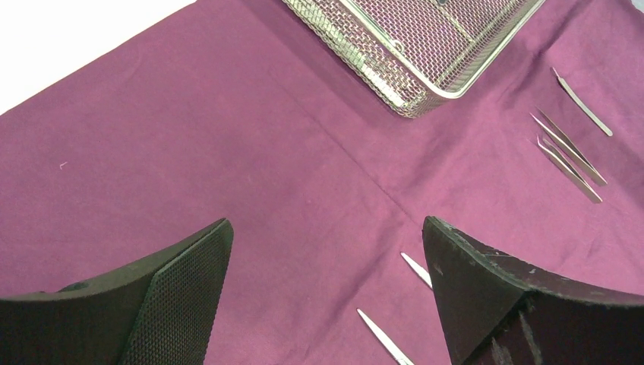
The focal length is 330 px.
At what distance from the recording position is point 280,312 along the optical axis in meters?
0.269

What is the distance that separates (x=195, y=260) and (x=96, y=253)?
0.190 meters

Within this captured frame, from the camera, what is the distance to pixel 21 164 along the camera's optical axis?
0.799 ft

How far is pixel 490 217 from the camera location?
0.354 m

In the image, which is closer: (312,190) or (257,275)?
(257,275)

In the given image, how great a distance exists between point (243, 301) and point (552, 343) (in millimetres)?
238

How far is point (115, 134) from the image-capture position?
268mm

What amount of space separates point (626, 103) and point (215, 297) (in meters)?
0.617

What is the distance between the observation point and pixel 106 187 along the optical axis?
0.839 feet

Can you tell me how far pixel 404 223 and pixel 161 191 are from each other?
0.221m

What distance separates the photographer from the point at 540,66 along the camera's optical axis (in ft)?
1.448

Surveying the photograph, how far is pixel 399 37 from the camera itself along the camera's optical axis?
38.0 centimetres

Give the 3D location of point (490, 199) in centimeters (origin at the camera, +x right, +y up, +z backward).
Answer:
(17.9, -1.9, -36.0)

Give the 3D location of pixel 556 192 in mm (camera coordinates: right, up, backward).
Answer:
(276, -12, -391)

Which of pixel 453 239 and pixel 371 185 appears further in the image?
pixel 371 185

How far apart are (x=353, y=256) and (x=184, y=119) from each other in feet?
0.634

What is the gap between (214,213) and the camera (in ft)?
0.900

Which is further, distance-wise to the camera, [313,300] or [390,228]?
[390,228]

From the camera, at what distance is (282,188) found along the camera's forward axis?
297 mm

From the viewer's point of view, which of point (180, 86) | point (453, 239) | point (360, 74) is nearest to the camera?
point (453, 239)

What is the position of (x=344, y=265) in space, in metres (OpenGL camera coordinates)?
(0.015, -0.074, -0.294)

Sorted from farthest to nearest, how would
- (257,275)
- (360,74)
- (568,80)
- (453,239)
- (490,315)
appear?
(568,80) > (360,74) > (257,275) > (453,239) > (490,315)

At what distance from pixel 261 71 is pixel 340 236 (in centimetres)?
17.6
